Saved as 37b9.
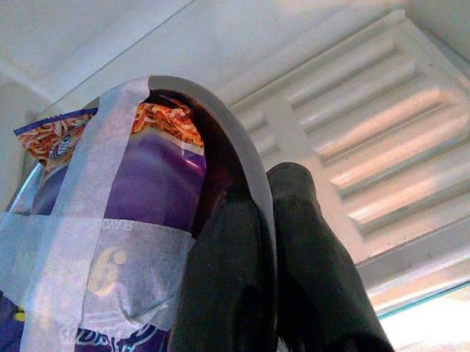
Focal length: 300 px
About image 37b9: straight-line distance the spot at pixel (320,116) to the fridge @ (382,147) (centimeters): 6.0
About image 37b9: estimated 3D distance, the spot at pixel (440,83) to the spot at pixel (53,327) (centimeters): 28.8
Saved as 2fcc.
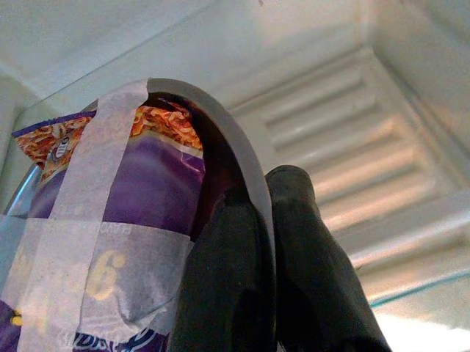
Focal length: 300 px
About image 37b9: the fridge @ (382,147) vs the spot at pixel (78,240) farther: fridge @ (382,147)
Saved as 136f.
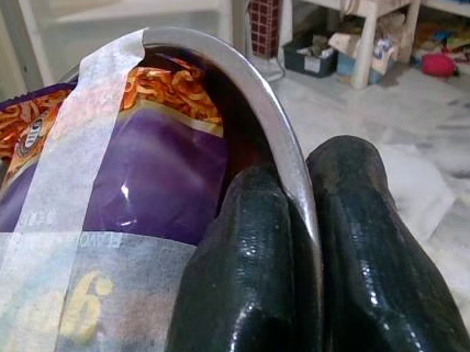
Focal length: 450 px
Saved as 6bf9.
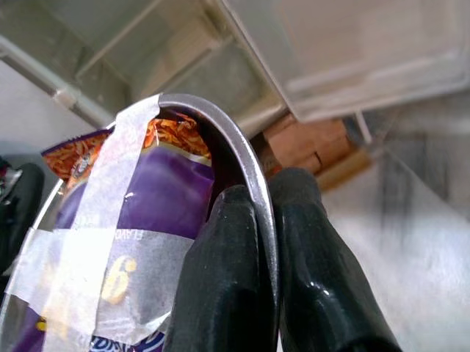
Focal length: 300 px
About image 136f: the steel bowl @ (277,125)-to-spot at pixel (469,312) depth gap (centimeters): 87.7
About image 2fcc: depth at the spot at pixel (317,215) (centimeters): 6.9
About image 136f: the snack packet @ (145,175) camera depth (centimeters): 10.9
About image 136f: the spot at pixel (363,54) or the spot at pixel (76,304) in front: spot at pixel (76,304)
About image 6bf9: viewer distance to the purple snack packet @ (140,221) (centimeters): 10.2
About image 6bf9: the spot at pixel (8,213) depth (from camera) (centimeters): 93.5
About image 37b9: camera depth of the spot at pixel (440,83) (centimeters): 23.2
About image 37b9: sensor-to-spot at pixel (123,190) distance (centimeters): 10.3
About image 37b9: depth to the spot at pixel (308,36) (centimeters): 27.4
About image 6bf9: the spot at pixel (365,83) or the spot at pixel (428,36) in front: spot at pixel (428,36)
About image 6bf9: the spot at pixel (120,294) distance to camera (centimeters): 9.3
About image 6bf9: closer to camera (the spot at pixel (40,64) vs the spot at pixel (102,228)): spot at pixel (102,228)
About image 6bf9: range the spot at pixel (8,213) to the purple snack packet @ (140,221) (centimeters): 108.2
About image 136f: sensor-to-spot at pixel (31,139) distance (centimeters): 14.2
